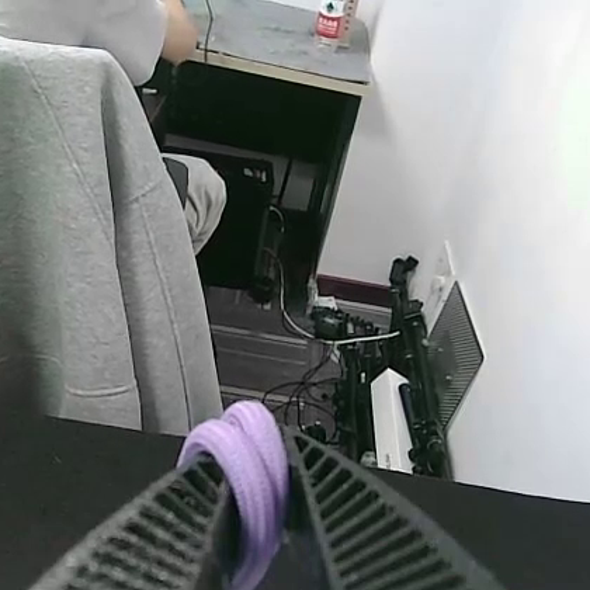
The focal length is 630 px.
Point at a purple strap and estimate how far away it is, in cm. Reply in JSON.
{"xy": [245, 482], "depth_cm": 11.7}
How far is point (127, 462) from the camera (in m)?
0.487
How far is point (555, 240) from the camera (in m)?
1.057
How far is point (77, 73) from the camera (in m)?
0.524
